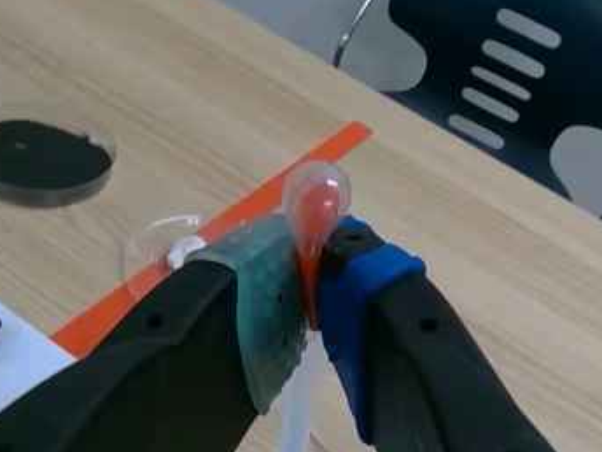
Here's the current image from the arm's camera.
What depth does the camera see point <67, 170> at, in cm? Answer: Approximately 43.3 cm.
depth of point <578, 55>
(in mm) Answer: Approximately 1014 mm.
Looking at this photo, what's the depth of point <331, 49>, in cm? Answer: Roughly 137.7 cm from the viewpoint.
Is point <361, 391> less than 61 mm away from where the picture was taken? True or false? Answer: False.
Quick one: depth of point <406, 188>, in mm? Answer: It's 519 mm away.
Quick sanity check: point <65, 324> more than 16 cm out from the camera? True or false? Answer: True.
